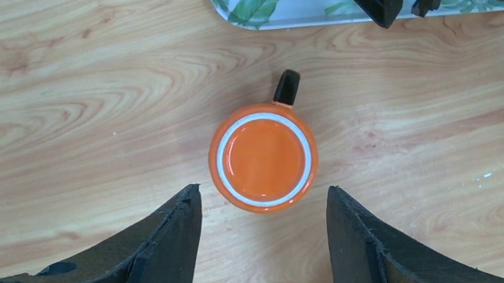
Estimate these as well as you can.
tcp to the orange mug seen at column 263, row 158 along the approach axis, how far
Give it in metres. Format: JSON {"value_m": 0.097}
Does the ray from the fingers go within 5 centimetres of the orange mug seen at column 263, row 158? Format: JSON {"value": false}
